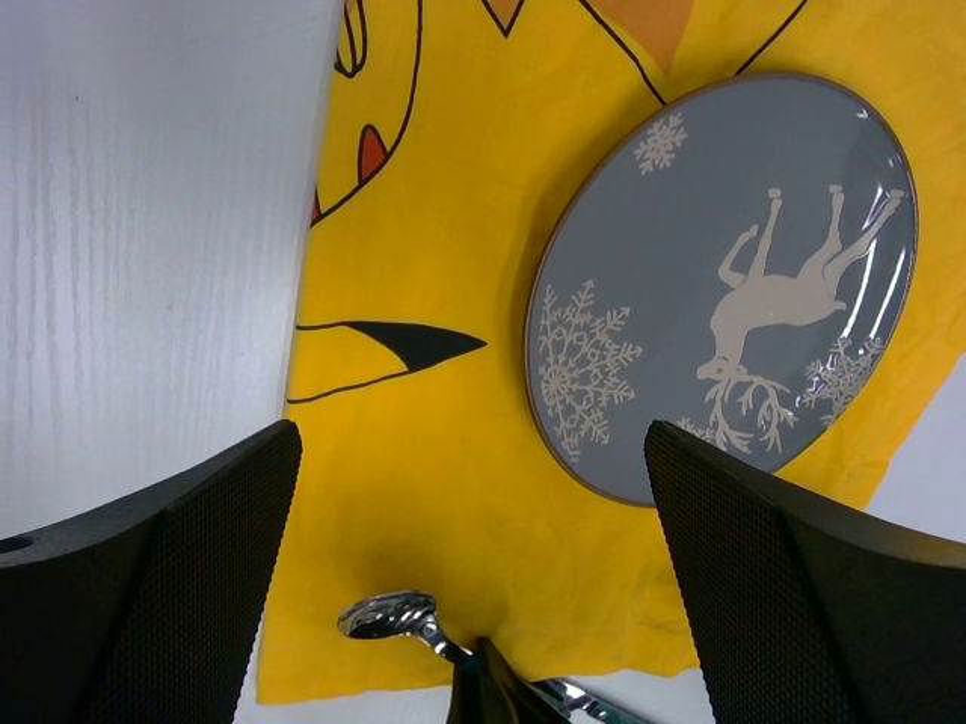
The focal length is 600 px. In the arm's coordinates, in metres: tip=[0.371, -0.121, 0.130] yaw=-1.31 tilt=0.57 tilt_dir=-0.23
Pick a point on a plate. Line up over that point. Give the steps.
Plate: pixel (726, 272)
Spot straight below the gripper: (396, 314)
Error right in the image ~ 0.158 m
Error up in the image ~ 0.009 m
Image right, in the arm's axes = (cos(yaw), sin(yaw)) = (cos(-1.31), sin(-1.31)) = (0.258, -0.966)
Image up, in the arm's axes = (-sin(yaw), cos(yaw)) = (0.966, 0.258)
Move = error right * image right + error up * image up = 0.158 * (0.258, -0.966) + 0.009 * (0.966, 0.258) = (0.049, -0.150) m
Goal = tip + move = (0.371, -0.121) + (0.049, -0.150) = (0.420, -0.271) m
Distance to move = sqrt(0.049**2 + (-0.150)**2) = 0.158 m
Already lined up (within 0.02 m)? 0.158 >= 0.02, so no
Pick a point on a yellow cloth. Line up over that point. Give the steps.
Yellow cloth: pixel (433, 489)
Spot straight below the gripper: (396, 314)
Error right in the image ~ 0.014 m
Error up in the image ~ -0.092 m
Image right, in the arm's axes = (cos(yaw), sin(yaw)) = (cos(-1.31), sin(-1.31)) = (0.258, -0.966)
Image up, in the arm's axes = (-sin(yaw), cos(yaw)) = (0.966, 0.258)
Move = error right * image right + error up * image up = 0.014 * (0.258, -0.966) + (-0.092) * (0.966, 0.258) = (-0.085, -0.037) m
Goal = tip + move = (0.371, -0.121) + (-0.085, -0.037) = (0.286, -0.158) m
Distance to move = sqrt((-0.085)**2 + (-0.037)**2) = 0.093 m
Already lined up (within 0.02 m)? 0.093 >= 0.02, so no
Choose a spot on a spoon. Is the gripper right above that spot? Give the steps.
Spoon: pixel (408, 611)
Spot straight below the gripper: (396, 314)
Error right in the image ~ -0.005 m (measured parallel to the ground, though from here the point appears right of the landing spot)
Error up in the image ~ -0.150 m
Image right, in the arm's axes = (cos(yaw), sin(yaw)) = (cos(-1.31), sin(-1.31)) = (0.258, -0.966)
Image up, in the arm's axes = (-sin(yaw), cos(yaw)) = (0.966, 0.258)
Move = error right * image right + error up * image up = -0.005 * (0.258, -0.966) + (-0.150) * (0.966, 0.258) = (-0.146, -0.034) m
Goal = tip + move = (0.371, -0.121) + (-0.146, -0.034) = (0.225, -0.155) m
Distance to move = sqrt((-0.146)**2 + (-0.034)**2) = 0.150 m
Lined up (within 0.02 m)? 0.150 >= 0.02, so no
